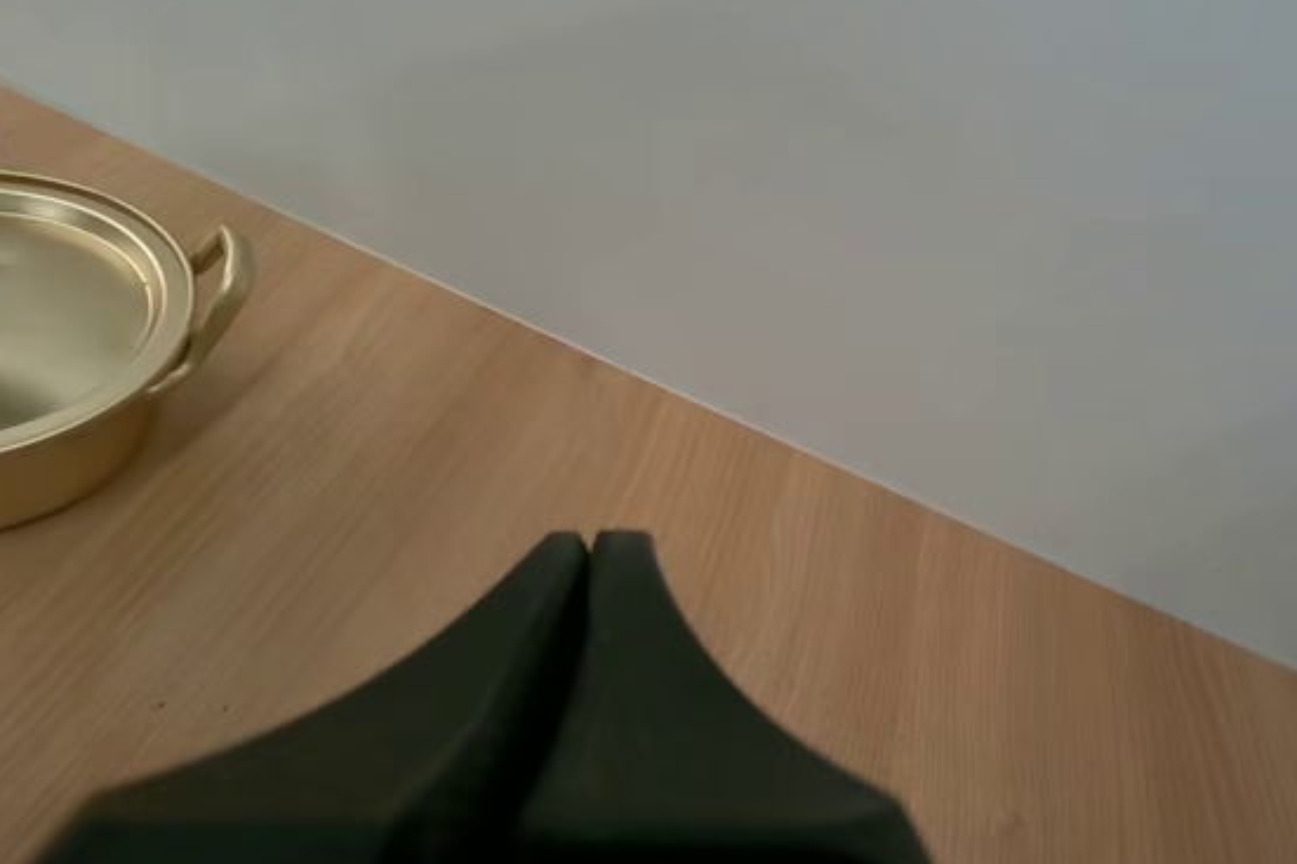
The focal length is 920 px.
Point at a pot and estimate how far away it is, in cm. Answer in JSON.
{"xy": [36, 391], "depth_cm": 33.6}
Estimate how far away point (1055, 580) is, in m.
0.521
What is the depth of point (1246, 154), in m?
0.373
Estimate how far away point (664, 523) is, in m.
0.467
